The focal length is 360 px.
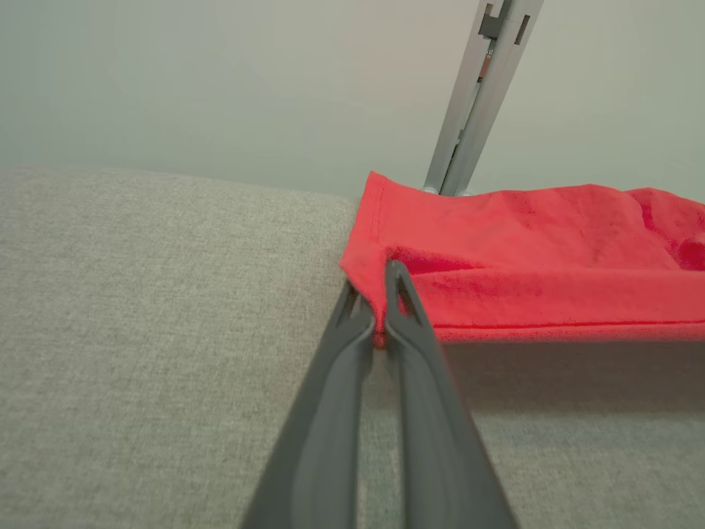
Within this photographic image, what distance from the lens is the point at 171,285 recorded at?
0.181m

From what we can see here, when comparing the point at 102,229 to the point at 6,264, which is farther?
the point at 102,229

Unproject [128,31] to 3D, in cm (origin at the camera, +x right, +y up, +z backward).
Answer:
(-26.8, 27.8, -41.6)

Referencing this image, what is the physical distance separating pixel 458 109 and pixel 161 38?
0.395 metres

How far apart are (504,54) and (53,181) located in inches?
20.12

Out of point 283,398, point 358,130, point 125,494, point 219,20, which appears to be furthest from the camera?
point 358,130

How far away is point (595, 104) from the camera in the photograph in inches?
19.67

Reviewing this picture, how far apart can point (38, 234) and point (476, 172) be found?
54.7cm

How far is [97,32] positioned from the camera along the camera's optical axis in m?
0.414

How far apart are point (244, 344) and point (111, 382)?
0.051 meters

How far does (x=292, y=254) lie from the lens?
0.210 meters

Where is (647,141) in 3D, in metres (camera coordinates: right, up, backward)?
(0.477, 0.199, -0.540)

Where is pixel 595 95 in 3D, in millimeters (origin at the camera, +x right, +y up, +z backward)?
(354, 247, -491)

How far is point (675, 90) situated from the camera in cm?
48.8

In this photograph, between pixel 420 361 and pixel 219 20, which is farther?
pixel 219 20

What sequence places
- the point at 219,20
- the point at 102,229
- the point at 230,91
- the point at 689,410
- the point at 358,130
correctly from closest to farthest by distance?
the point at 689,410 → the point at 102,229 → the point at 219,20 → the point at 230,91 → the point at 358,130

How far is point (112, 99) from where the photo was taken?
465 millimetres

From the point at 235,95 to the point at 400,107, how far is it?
22.4 centimetres

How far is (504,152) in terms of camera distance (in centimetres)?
55.0

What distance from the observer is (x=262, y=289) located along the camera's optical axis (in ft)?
0.610

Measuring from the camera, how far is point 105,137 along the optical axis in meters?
0.498

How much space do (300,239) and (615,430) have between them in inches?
7.39
